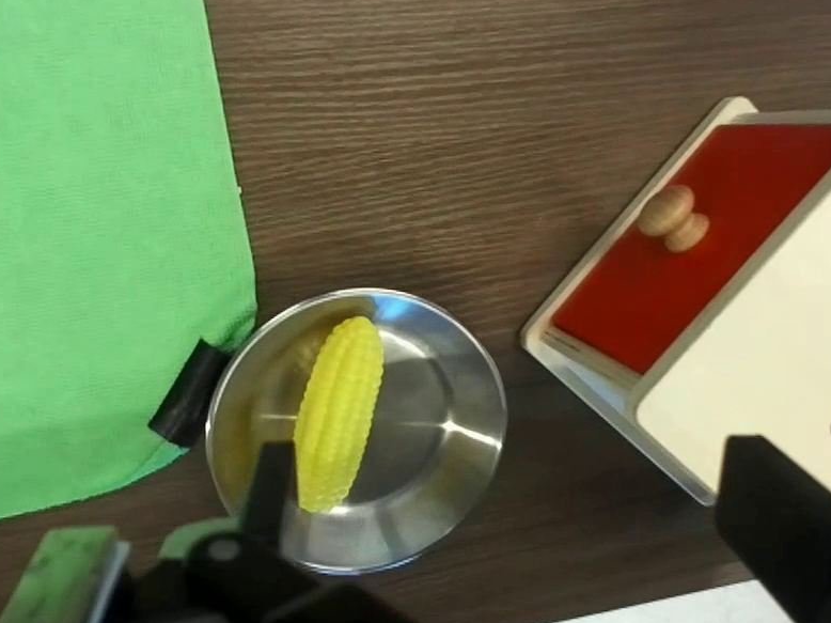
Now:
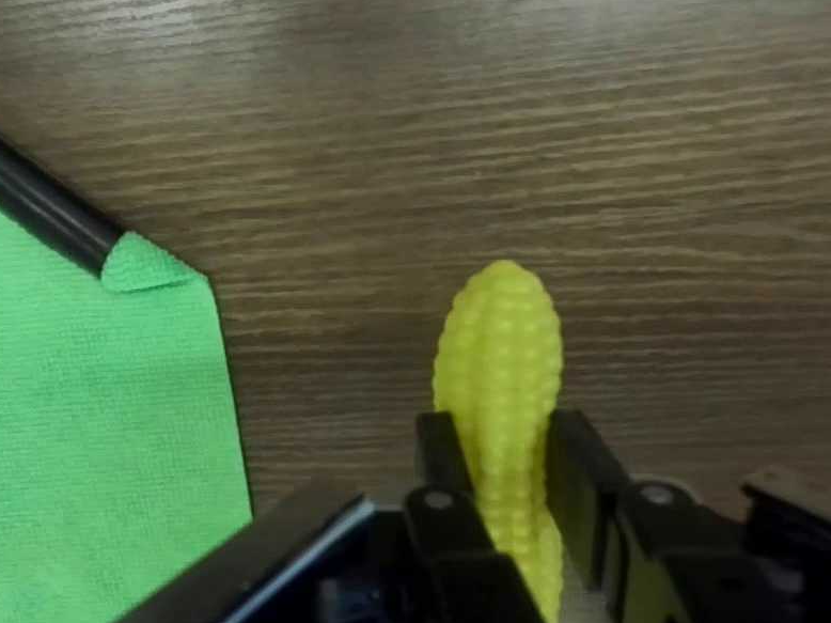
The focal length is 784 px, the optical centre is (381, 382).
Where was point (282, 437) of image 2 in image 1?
[257, 62]
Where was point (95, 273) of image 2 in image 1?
out of view
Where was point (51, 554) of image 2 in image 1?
[68, 176]
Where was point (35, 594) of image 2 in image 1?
[55, 215]
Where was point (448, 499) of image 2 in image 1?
on the gripper
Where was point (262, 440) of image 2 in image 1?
[240, 66]
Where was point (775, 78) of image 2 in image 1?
out of view
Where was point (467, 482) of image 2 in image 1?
on the gripper
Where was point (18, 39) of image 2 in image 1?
out of view
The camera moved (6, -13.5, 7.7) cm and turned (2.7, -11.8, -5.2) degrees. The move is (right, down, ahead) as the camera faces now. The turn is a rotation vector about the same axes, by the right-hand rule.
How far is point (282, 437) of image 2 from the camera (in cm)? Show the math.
In image 1: (257, 62)
Lens distortion: small
With the camera's turn undone = (257, 62) rotated by (-2.7, 11.8, 5.2) degrees = (447, 104)
Shift in y = 104 - 437 = -333 px
Pixels from centre = 104 - 382 = -278 px
Depth = (focal length * move down - pixels from centre * move ahead) / shift = (784 * (-13.5) - (-278) * 7.7) / (-333) = (-10584 - (-2140.6)) / (-333) = -8443.4 / (-333) = 25.4 cm
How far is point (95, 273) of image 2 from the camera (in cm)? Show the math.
In image 1: out of view, so can't triangulate
Depth ≈ 23.4 cm
